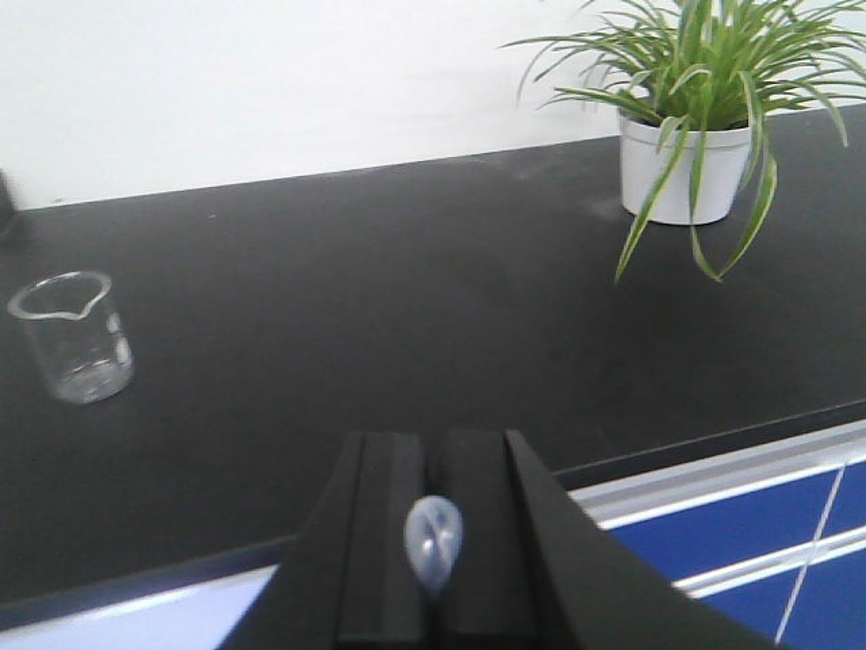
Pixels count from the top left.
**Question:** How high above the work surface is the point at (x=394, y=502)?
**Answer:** Roughly 0.287 meters

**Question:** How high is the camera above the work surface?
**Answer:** Roughly 0.358 meters

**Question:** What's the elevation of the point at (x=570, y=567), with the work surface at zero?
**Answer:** Roughly 0.292 meters

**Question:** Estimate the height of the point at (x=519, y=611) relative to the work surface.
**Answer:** Roughly 0.288 meters

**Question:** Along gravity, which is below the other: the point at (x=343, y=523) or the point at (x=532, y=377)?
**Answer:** The point at (x=532, y=377)

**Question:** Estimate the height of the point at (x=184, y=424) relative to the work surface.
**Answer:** Roughly 0.000 meters

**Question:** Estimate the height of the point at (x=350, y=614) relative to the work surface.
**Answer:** Roughly 0.293 meters

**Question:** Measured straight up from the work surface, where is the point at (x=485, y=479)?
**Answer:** Roughly 0.283 meters

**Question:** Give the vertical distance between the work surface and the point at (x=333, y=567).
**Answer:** Roughly 0.291 meters

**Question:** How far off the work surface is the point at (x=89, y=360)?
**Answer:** Roughly 0.040 meters

